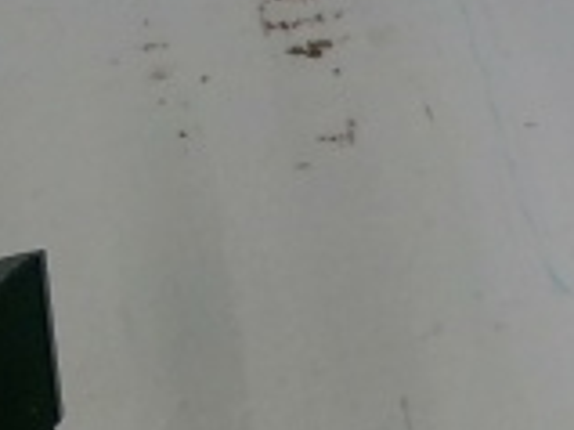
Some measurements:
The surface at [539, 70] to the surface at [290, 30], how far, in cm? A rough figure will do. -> 10 cm
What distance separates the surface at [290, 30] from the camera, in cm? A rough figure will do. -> 28 cm
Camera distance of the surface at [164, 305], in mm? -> 244 mm
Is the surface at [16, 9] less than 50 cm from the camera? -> yes
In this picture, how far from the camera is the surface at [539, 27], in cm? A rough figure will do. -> 30 cm
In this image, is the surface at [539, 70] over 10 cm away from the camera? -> yes
